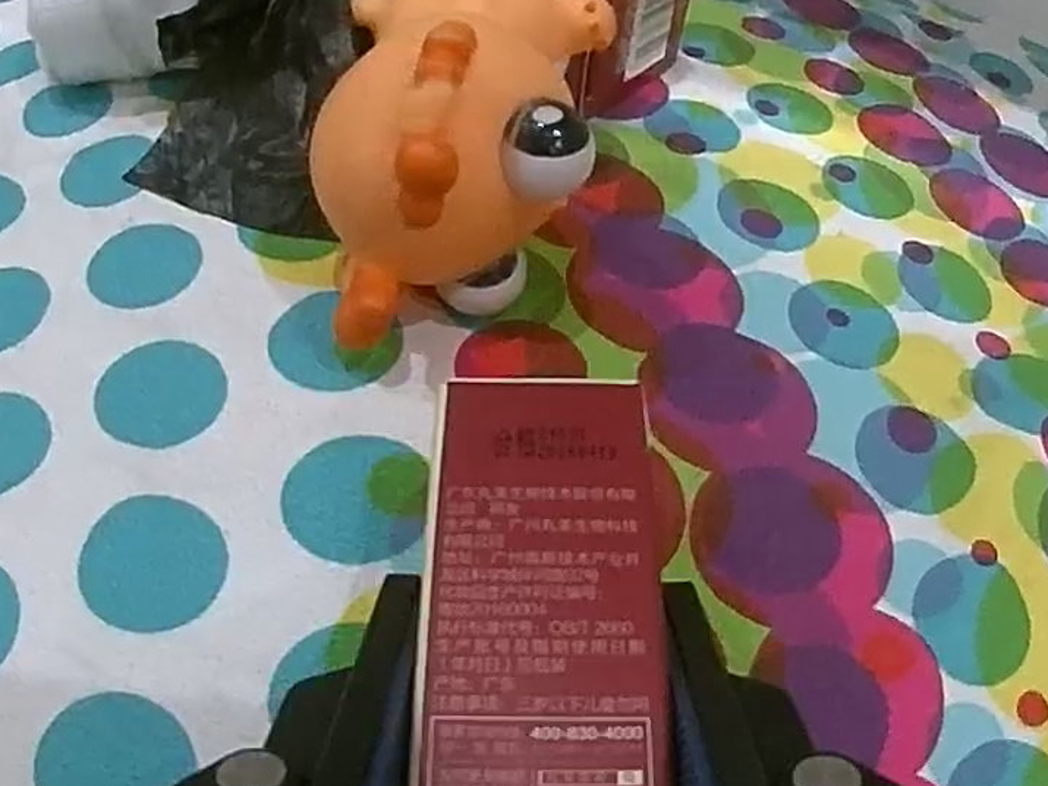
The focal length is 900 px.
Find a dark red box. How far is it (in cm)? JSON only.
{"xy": [545, 711], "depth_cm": 9.3}
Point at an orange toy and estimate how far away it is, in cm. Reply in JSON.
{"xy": [447, 142], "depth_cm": 12.8}
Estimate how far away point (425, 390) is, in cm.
15.8
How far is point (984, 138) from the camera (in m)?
0.236
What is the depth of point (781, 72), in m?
0.243
